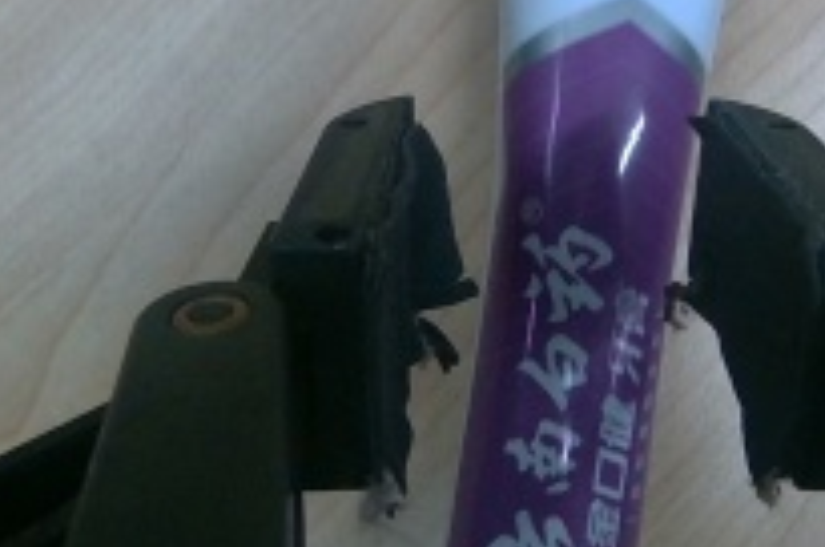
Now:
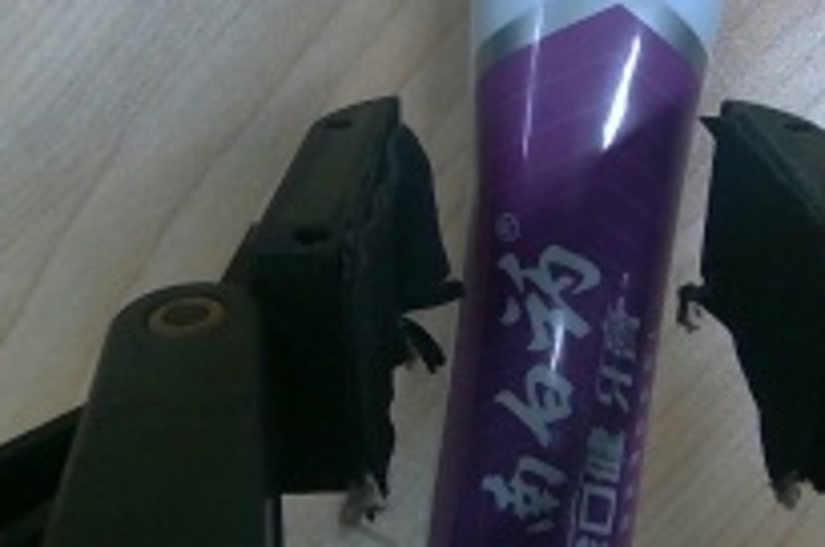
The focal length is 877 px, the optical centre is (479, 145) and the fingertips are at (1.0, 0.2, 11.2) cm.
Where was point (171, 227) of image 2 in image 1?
[222, 229]
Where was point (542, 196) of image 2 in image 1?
[562, 184]
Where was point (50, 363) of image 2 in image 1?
[102, 356]
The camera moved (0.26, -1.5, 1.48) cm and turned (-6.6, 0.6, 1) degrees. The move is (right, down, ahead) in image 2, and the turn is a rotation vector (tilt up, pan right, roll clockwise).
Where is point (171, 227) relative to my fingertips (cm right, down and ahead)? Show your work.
Match in image 1: (222, 229)
Lens distortion: small
Corrected for the turn = (222, 229) rotated by (6.6, -0.6, -1) degrees = (214, 132)
Shift in y = 132 - 227 = -95 px
Pixels from centre = 132 - 145 = -13 px
Depth = (focal length * move down - pixels from centre * move ahead) / shift = (877 * (-1.5) - (-13) * 1.48) / (-95) = (-1315.5 - (-19.24)) / (-95) = -1296.26 / (-95) = 13.6 cm
Right of the camera = (x - centre x) * depth / focal length = (171 - 479) * 13.6 / 877 = -4.8 cm
Down from the camera = (y - centre y) * depth / focal length = (227 - 145) * 13.6 / 877 = 1.3 cm
Offset = (right, down, depth) - fingertips = (-4.8, 1.3, 13.6) - (1.0, 0.2, 11.2) = (-5.8, 1.1, 2.4) cm
Is that point where the fingertips would close? no
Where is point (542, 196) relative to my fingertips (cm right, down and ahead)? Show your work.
Match in image 1: (562, 184)
Lens distortion: small
Corrected for the turn = (562, 184) rotated by (6.6, -0.6, -1) degrees = (553, 81)
Shift in y = 81 - 196 = -115 px
Pixels from centre = 81 - 145 = -64 px
Depth = (focal length * move down - pixels from centre * move ahead) / shift = (877 * (-1.5) - (-64) * 1.48) / (-115) = (-1315.5 - (-94.72)) / (-115) = -1220.78 / (-115) = 10.6 cm
Right of the camera = (x - centre x) * depth / focal length = (542 - 479) * 10.6 / 877 = 0.8 cm
Down from the camera = (y - centre y) * depth / focal length = (196 - 145) * 10.6 / 877 = 0.6 cm
Offset = (right, down, depth) - fingertips = (0.8, 0.6, 10.6) - (1.0, 0.2, 11.2) = (-0.2, 0.4, -0.6) cm
Is that point where the fingertips would close? yes
